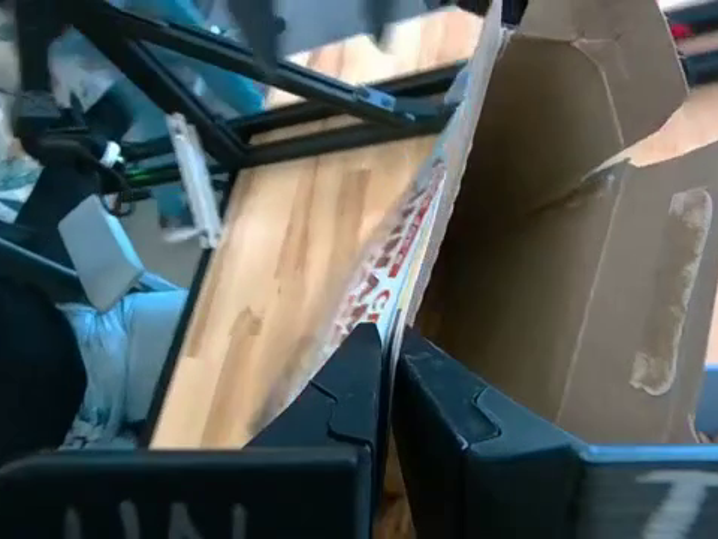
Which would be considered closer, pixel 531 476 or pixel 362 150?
pixel 531 476

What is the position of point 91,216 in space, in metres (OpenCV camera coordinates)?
(-0.458, -0.091, 0.817)

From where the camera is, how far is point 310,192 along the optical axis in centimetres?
53.6

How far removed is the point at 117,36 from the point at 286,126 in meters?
0.20

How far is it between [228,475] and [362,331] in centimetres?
7.0

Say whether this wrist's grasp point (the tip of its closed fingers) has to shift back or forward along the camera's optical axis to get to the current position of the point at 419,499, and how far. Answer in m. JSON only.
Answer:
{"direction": "back", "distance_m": 0.026}

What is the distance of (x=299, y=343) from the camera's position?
0.45 m

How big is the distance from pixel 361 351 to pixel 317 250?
404mm

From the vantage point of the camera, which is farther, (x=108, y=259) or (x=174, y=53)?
(x=108, y=259)

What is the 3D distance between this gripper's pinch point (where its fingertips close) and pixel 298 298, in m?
0.37

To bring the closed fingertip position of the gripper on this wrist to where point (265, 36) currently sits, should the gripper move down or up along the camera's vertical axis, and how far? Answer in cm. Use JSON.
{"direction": "up", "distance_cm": 11.5}

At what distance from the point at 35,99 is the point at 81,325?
1.252 feet

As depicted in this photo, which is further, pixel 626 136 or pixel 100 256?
pixel 100 256

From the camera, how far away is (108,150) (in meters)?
0.69

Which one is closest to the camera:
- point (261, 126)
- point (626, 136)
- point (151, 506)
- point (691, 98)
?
point (151, 506)

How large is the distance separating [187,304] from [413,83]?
34.2 cm

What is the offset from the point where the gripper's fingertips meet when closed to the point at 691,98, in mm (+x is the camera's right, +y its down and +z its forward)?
(255, -154, 276)

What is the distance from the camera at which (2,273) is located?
750 millimetres

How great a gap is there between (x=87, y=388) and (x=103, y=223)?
277 mm

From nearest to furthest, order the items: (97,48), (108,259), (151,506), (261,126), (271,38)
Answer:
(151,506), (271,38), (97,48), (261,126), (108,259)

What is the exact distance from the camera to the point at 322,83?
0.47 meters

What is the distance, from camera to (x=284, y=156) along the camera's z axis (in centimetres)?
57.5

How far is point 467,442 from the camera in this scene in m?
0.06

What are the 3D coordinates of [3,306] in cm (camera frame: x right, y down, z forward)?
(-54.1, 5.6, 71.9)

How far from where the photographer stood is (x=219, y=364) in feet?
1.58

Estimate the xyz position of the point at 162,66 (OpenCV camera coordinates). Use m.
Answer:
(-0.198, -0.204, 0.480)

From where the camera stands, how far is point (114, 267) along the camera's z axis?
0.78 metres
